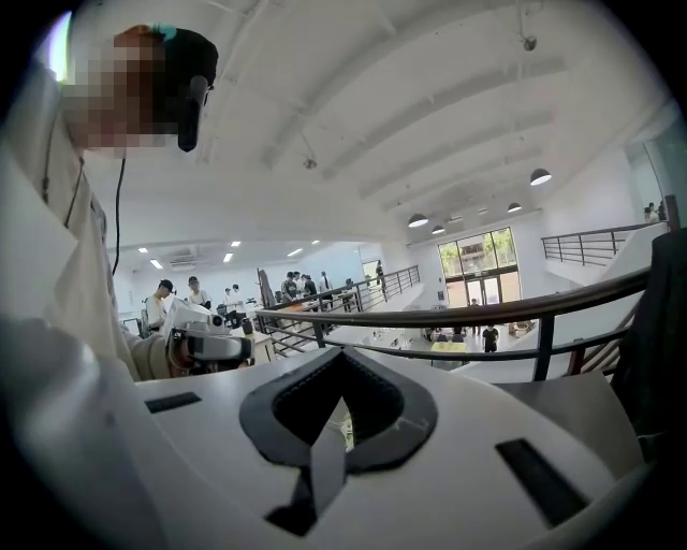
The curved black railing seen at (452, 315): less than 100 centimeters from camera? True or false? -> true
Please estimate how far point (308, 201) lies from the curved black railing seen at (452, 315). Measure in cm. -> About 353 centimeters apart.
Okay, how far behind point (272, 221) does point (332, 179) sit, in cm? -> Around 96 centimeters deeper.
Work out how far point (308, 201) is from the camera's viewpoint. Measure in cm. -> That's 341 centimeters.
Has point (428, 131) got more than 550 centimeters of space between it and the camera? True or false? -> false
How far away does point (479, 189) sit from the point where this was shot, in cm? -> It's 411 centimeters away.
